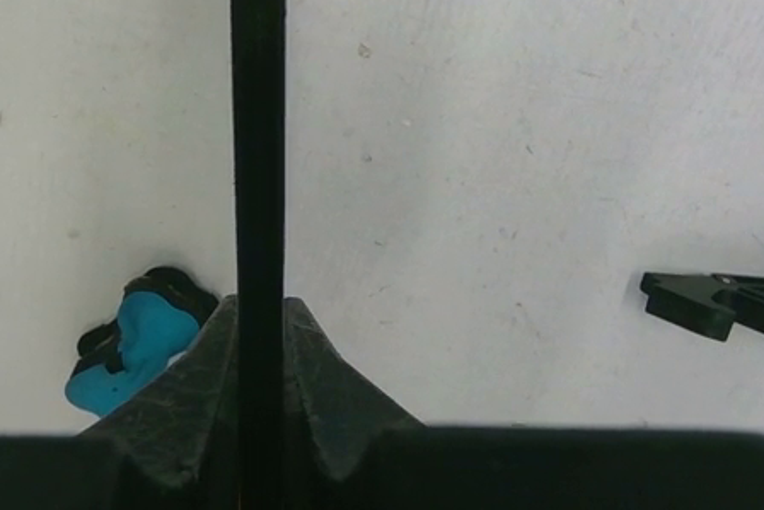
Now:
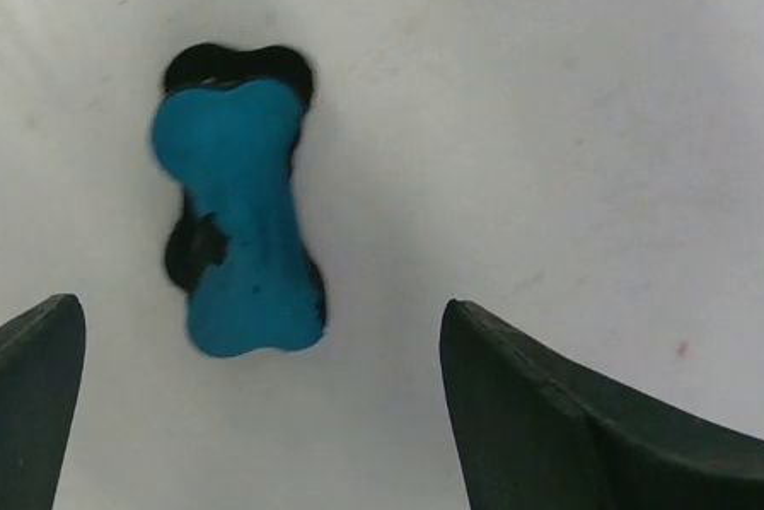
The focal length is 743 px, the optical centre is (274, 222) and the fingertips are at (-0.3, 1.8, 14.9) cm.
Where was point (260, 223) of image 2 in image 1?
[142, 365]
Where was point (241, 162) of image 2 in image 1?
[153, 337]
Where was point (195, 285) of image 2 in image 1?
[88, 366]
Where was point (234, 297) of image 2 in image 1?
[101, 386]
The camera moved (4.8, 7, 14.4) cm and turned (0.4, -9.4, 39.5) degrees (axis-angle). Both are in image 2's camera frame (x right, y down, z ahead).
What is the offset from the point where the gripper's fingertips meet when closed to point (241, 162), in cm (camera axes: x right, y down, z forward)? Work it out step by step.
Same point in image 1: (153, 337)
Lens distortion: small
Without the rotation = (153, 337) rotated by (-0.4, 9.4, -39.5) degrees = (368, 352)
Shift in y = 352 - 162 = 190 px
Pixels from centre = 352 - 222 = 130 px
Depth = (focal length × move down - pixels from centre × move ahead) / shift = (743 × 7 - 130 × 14.4) / 190 = (5201 - 1872) / 190 = 3329 / 190 = 17.5 cm
Right of the camera = (x - centre x) × depth / focal length = (241 - 274) × 17.5 / 743 = -0.8 cm
Down from the camera = (y - centre y) × depth / focal length = (162 - 222) × 17.5 / 743 = -1.4 cm
Offset = (right, down, depth) - fingertips = (-0.8, -1.4, 17.5) - (-0.3, 1.8, 14.9) = (-0.5, -3.2, 2.6) cm
Between the fingers? no
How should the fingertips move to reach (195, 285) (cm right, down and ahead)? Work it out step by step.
Same point in image 1: (88, 366)
Lens distortion: small
Without the rotation = (88, 366) rotated by (-0.4, 9.4, -39.5) degrees = (337, 413)
Shift in x = 337 - 195 = 142 px
Pixels from centre = 337 - 274 = 63 px
Depth = (focal length × move right - pixels from centre × move ahead) / shift = (743 × 4.8 - 63 × 14.4) / 142 = (3566.4 - 907.2) / 142 = 2659.2 / 142 = 18.7 cm
Right of the camera = (x - centre x) × depth / focal length = (195 - 274) × 18.7 / 743 = -2.0 cm
Down from the camera = (y - centre y) × depth / focal length = (285 - 222) × 18.7 / 743 = 1.6 cm
Offset = (right, down, depth) - fingertips = (-2.0, 1.6, 18.7) - (-0.3, 1.8, 14.9) = (-1.7, -0.2, 3.8) cm
Between the fingers? no
